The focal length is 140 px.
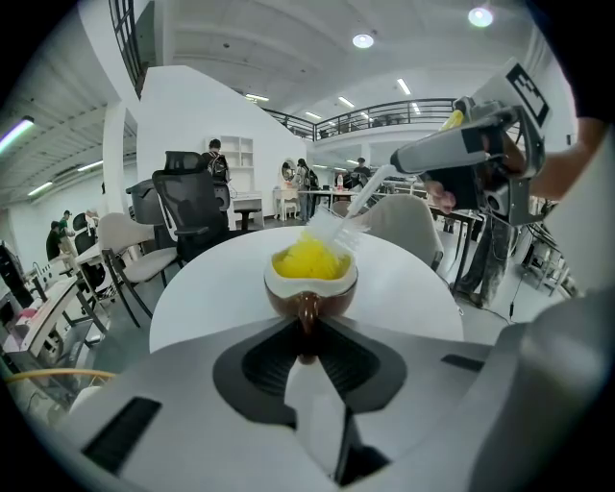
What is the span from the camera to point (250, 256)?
30.4cm

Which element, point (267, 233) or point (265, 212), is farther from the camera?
point (265, 212)

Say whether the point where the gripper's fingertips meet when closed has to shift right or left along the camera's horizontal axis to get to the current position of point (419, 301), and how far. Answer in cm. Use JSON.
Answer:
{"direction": "right", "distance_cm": 16.5}

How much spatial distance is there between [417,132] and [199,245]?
524.3 cm

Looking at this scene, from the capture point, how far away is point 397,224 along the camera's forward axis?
2.148 feet

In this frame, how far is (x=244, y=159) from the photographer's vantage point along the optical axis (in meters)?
2.653

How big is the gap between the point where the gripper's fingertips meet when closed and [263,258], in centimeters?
21.9

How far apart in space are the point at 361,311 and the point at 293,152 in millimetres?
4213

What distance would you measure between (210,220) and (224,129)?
8.447 feet

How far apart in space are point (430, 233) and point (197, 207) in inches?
55.33

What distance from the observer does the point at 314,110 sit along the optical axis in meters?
4.768

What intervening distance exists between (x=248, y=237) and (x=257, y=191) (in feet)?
8.854

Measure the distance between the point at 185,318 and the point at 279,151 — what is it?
391.2 centimetres

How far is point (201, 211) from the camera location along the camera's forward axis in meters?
0.939

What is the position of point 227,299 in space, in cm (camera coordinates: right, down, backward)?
(-11.8, 8.1, -19.0)

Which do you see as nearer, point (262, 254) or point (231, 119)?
point (262, 254)

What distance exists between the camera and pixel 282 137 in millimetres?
3132

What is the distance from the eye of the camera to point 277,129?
295.3 cm

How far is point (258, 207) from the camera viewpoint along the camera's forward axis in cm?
294.5

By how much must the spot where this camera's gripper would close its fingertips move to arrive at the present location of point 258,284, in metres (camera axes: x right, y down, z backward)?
(-0.087, 0.013, -0.116)

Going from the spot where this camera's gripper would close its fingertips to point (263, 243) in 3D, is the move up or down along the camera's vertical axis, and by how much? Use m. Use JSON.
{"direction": "up", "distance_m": 0.056}

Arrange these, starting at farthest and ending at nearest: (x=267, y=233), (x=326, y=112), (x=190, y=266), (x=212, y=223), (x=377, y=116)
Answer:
1. (x=326, y=112)
2. (x=377, y=116)
3. (x=212, y=223)
4. (x=267, y=233)
5. (x=190, y=266)

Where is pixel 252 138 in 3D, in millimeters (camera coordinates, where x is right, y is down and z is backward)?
(-1155, -2219, -2531)

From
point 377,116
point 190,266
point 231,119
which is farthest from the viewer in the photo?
point 377,116

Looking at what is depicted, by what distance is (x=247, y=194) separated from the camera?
8.507ft

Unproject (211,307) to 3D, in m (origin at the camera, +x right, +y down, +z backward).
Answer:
(-0.134, 0.088, -0.173)

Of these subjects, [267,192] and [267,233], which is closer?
[267,233]
